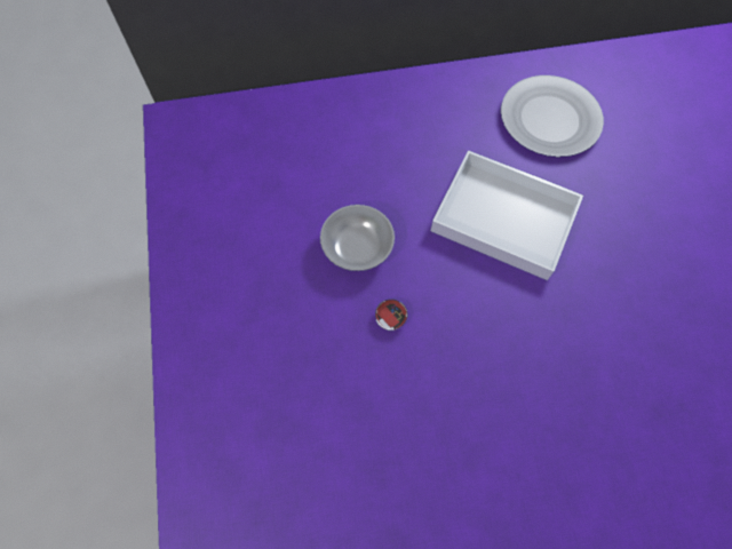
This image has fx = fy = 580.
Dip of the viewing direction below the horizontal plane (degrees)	65
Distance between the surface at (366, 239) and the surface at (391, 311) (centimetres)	14
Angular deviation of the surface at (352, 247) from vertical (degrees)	90
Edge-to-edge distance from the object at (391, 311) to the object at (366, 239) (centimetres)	6
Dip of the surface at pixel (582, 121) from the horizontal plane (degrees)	18
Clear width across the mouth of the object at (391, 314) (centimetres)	5
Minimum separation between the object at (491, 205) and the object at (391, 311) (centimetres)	16
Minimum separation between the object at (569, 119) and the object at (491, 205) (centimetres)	7
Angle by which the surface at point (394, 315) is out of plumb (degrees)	89
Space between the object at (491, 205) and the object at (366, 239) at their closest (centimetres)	7
